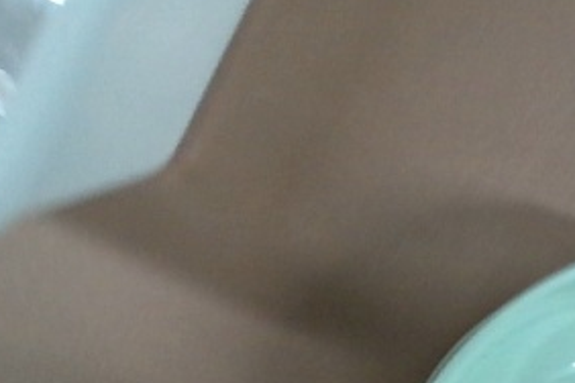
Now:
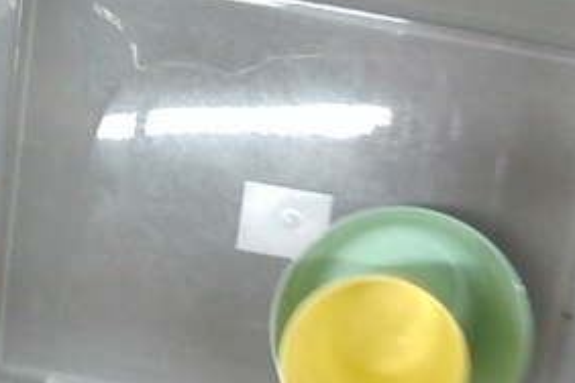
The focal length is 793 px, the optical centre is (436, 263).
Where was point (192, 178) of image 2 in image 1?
out of view
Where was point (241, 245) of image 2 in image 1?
out of view
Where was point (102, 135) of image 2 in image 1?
out of view
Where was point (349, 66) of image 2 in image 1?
out of view
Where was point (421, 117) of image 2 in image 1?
out of view
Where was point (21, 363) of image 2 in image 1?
out of view
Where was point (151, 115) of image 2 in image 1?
out of view
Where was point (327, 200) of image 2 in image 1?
out of view
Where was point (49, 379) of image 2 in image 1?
out of view
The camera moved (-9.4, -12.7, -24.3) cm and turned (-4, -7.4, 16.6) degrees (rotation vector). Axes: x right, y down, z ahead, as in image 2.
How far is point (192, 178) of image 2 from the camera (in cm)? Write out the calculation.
In image 1: out of view, so can't triangulate
Depth by eye ≈ 40.4 cm
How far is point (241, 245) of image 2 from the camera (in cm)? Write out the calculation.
In image 1: out of view, so can't triangulate
Depth by eye ≈ 40.8 cm
